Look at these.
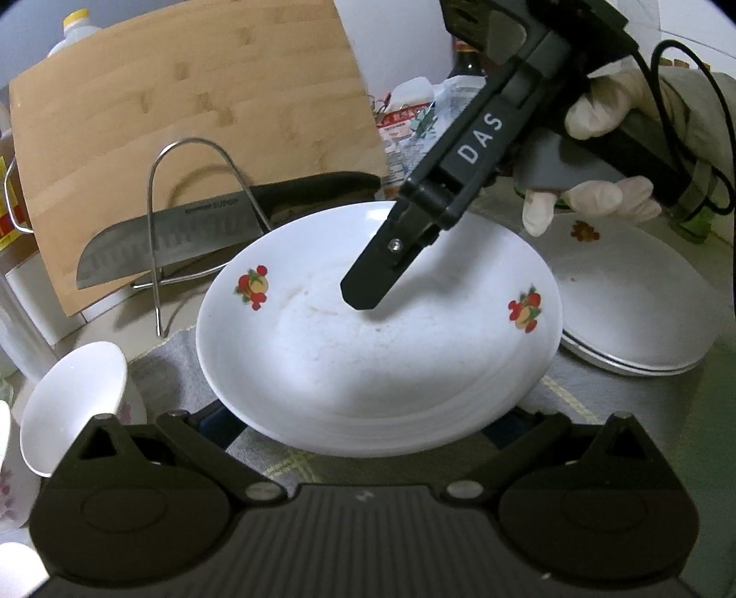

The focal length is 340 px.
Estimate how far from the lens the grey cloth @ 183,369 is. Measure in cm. 23.4 cm.
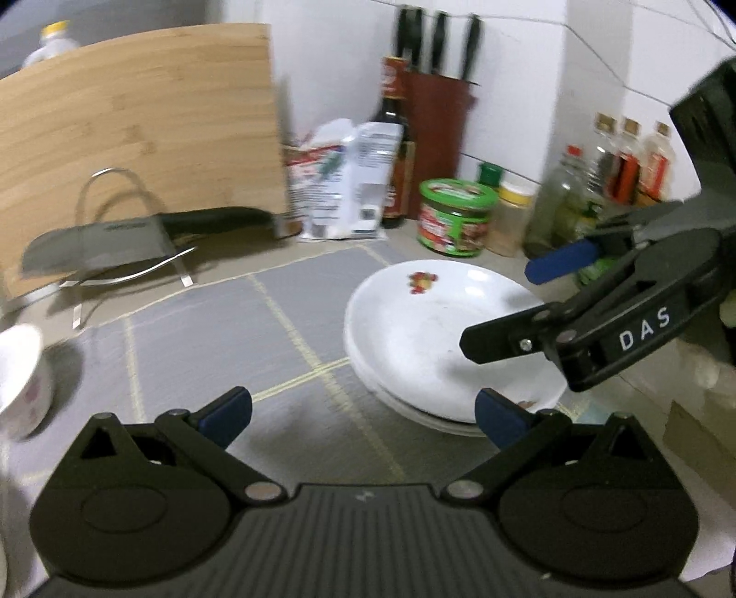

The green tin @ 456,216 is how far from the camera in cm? 39.5 cm.
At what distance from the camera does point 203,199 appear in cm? 32.6 cm.
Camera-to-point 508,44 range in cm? 35.6 cm.
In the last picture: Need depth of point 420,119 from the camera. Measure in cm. 41.6 cm.
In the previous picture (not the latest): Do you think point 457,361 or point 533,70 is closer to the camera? Point 533,70.
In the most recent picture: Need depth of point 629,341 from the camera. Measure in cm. 8.1 cm.
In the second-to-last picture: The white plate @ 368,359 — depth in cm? 17.2 cm.
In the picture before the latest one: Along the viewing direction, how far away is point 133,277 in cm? 24.6 cm.
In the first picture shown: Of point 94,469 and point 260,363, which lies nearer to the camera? Point 94,469.
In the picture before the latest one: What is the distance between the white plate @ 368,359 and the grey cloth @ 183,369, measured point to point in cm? 15.6 cm.
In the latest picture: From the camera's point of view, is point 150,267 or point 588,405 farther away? Point 150,267.
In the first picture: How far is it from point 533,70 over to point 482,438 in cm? 17.5 cm.
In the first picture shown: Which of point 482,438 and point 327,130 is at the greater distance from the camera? Point 327,130.
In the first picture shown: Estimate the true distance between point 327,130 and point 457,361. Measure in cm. 25.9 cm.
